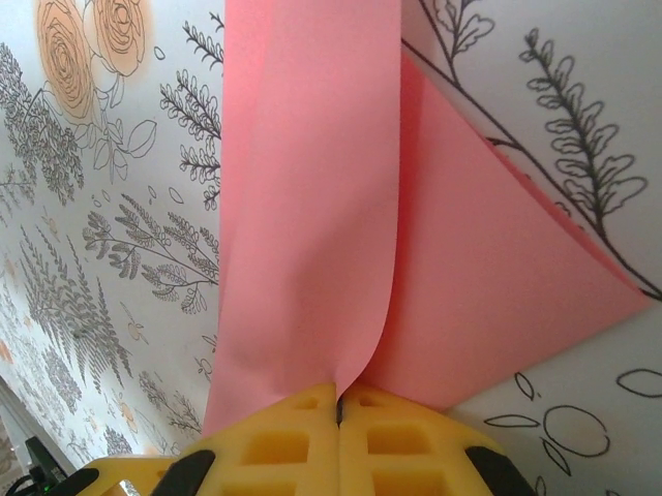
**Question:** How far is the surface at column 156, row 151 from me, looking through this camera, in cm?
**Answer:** The camera sees the surface at column 156, row 151 at a depth of 11.4cm.

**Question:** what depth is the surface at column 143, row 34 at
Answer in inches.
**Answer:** From the viewpoint of this photo, the surface at column 143, row 34 is 4.0in away.

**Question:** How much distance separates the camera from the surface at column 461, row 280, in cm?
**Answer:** Looking through the camera, the surface at column 461, row 280 is about 6.6cm away.

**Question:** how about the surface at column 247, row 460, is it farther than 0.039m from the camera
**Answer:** Yes.

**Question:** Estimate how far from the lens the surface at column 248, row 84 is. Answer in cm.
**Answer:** Measured from the camera, the surface at column 248, row 84 is 8.3cm away.

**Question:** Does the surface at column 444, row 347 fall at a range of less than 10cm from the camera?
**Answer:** Yes.

